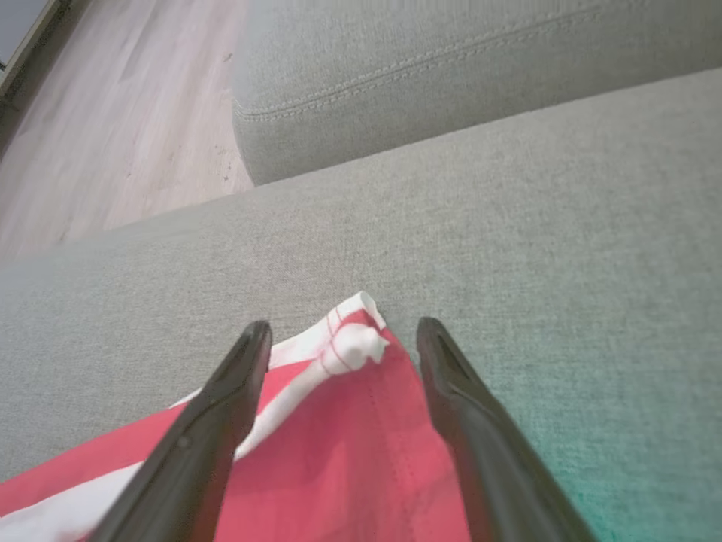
Give me the depth of the point at x=125, y=186. Use a full sentence.
Answer: The camera sees the point at x=125, y=186 at a depth of 105.0 centimeters.
What depth does the camera see the point at x=179, y=28 at? Use a full sentence.
Answer: The camera depth at the point at x=179, y=28 is 135.2 centimeters.
How far from the point at x=396, y=321 is the point at x=179, y=28? Use a full sentence.
Answer: The direct distance between the point at x=179, y=28 and the point at x=396, y=321 works out to 165.0 centimeters.
Give me the direct distance from the point at x=480, y=143 to the point at x=125, y=186. Use a full sentence.
Answer: Between the point at x=480, y=143 and the point at x=125, y=186, the distance is 115.9 centimeters.
If I'm looking through this camera, how far away is the point at x=418, y=187? Use a full sentence.
Answer: Looking through the camera, the point at x=418, y=187 is about 17.3 centimeters away.
What is the depth value of the point at x=280, y=291? Use a full sentence.
Answer: The point at x=280, y=291 has a depth from the camera of 17.0 centimeters.
Depth check: is the point at x=196, y=45 in front of the point at x=480, y=143 from the camera's point of view?
Answer: no
how far away is the point at x=396, y=321 from the camera in this shot
Use a full sentence.
Answer: In camera coordinates, the point at x=396, y=321 has a depth of 14.1 centimeters.
